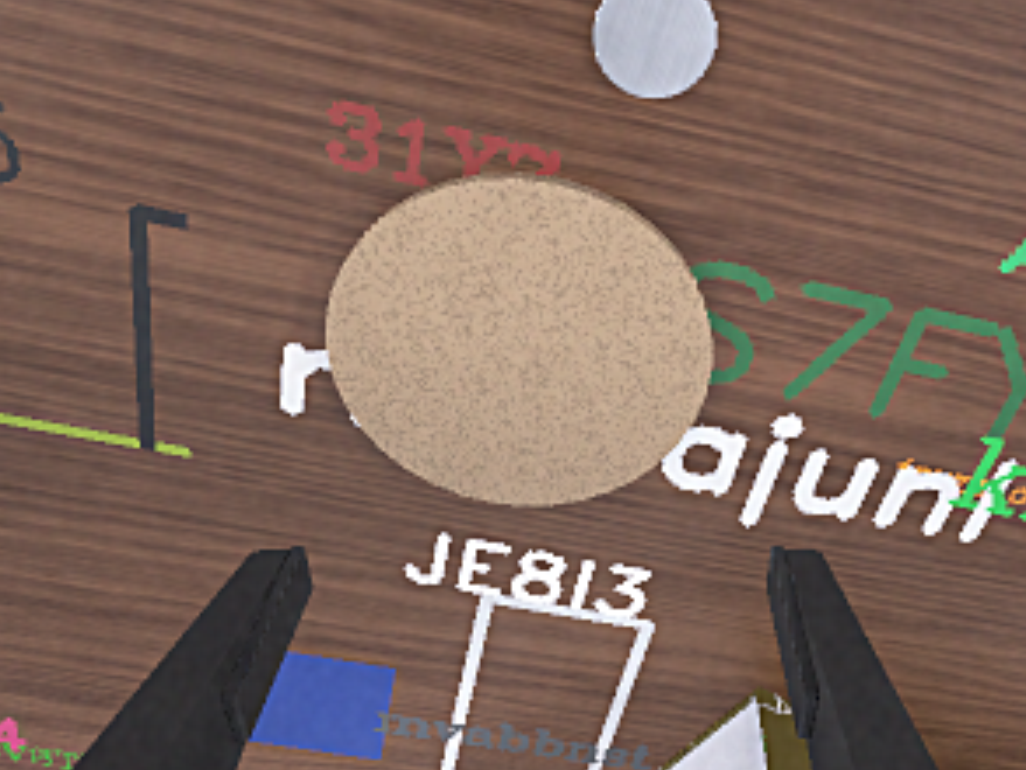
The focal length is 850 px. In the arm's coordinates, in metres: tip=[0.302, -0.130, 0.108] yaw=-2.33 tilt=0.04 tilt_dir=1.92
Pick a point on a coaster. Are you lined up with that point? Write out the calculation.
Coaster: at (520, 337)
Spot straight below the gripper: (573, 306)
Offset right in the image ≈ -0.012 m
Offset up in the image ≈ -0.009 m
Image right, in the arm's axes = (cos(yaw), sin(yaw)) = (cos(-2.33), sin(-2.33)) = (-0.688, -0.725)
Image up, in the arm's axes = (-sin(yaw), cos(yaw)) = (0.725, -0.688)
Move = offset right · image right + offset up · image up = -0.012 · (-0.688, -0.725) + (-0.009) · (0.725, -0.688) = (0.002, 0.015) m
New position = tip + move = (0.302, -0.130) + (0.002, 0.015) = (0.304, -0.115) m
Distance to move = √(0.002² + 0.015²) = 0.015 m
Lined up (within 0.02 m)? 0.015 < 0.02, so yes
